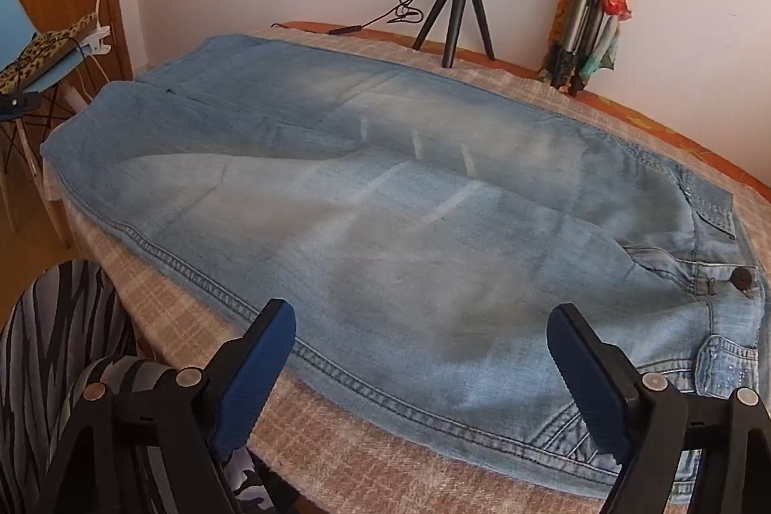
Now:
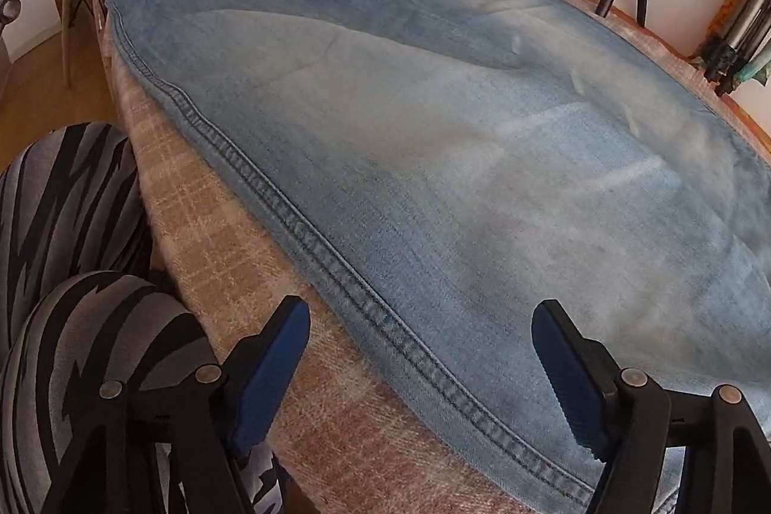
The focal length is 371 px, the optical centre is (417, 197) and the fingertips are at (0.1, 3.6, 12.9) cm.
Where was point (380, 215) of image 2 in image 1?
[272, 280]
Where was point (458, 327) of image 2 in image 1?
[337, 336]
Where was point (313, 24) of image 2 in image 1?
[209, 158]
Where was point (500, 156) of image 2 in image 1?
[352, 219]
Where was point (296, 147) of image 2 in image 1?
[215, 250]
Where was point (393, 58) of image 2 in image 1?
[267, 172]
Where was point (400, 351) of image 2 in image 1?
[298, 354]
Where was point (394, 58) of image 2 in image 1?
[268, 171]
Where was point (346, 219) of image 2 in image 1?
[253, 287]
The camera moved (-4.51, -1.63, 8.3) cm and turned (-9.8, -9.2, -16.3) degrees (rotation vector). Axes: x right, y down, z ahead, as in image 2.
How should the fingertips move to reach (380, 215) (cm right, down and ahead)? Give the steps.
Same point in image 1: (272, 280)
Lens distortion: too large to triangulate
Depth by eye ≈ 15.8 cm
Right of the camera = (x − centre x) × depth / focal length = (380 − 417) × 15.8 / 371 = -1.6 cm
Down from the camera = (y − centre y) × depth / focal length = (215 − 197) × 15.8 / 371 = 0.8 cm
From the fingertips = (right, down, depth) − fingertips = (-1.6, 0.8, 15.8) − (0.1, 3.6, 12.9) = (-1.7, -2.8, 2.9) cm
Is that point where the fingertips would close? no
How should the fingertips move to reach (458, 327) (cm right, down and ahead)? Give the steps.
Same point in image 1: (337, 336)
Lens distortion: too large to triangulate
Depth by eye ≈ 13.5 cm
Right of the camera ≈ 1.6 cm
Down from the camera ≈ 5.0 cm
From the fingertips = (right, down, depth) − fingertips = (1.6, 5.0, 13.5) − (0.1, 3.6, 12.9) = (1.5, 1.4, 0.6) cm
Is that point where the fingertips would close? maybe
